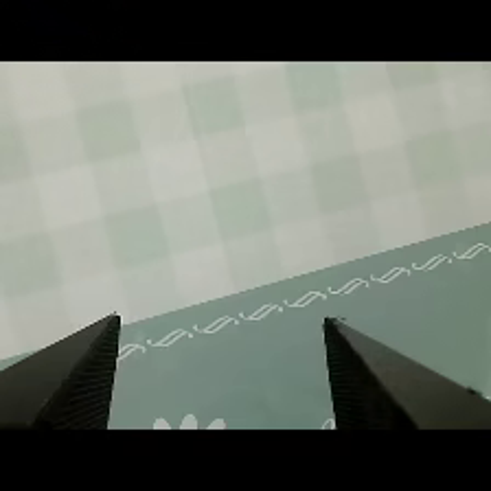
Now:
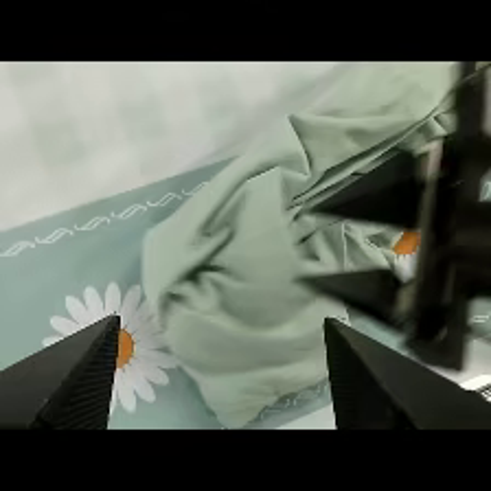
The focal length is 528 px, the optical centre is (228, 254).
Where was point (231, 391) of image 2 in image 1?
out of view
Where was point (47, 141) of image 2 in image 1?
[124, 234]
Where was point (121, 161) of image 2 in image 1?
[211, 262]
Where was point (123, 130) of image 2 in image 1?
[217, 224]
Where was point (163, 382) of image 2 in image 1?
out of view
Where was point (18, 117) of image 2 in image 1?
[92, 204]
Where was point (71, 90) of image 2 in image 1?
[157, 173]
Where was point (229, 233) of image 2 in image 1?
hidden
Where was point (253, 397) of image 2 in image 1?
out of view
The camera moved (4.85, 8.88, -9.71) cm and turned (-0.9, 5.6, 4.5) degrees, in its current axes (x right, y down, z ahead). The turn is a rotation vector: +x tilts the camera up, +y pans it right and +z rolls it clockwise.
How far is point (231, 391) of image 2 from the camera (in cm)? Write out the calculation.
Same point in image 1: out of view, so can't triangulate
Depth by eye: about 48.7 cm
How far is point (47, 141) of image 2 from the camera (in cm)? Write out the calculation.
Same point in image 1: (124, 234)
Lens distortion: small
Without the rotation = (124, 234) rotated by (0.9, -5.6, -4.5) degrees = (68, 236)
Disparity in y = 236 - 141 = 95 px
Pixels from centre = 236 - 254 = -18 px
Depth = (focal length * move down - pixels from centre * move ahead) / disparity = (528 * 8.88 - (-18) * (-9.71)) / 95 = (4688.64 - 174.78) / 95 = 4513.86 / 95 = 47.5 cm
